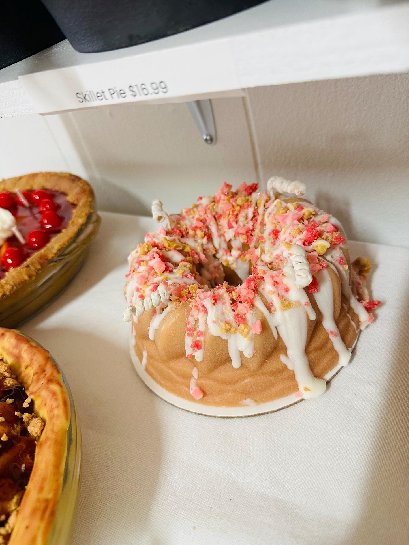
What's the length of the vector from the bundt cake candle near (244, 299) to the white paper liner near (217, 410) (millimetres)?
103
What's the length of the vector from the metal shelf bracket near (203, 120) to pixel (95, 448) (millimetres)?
363
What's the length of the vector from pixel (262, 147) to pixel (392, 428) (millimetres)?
332
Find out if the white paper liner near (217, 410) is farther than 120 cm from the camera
no
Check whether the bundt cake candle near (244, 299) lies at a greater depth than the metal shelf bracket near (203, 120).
no
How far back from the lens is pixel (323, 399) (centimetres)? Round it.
52
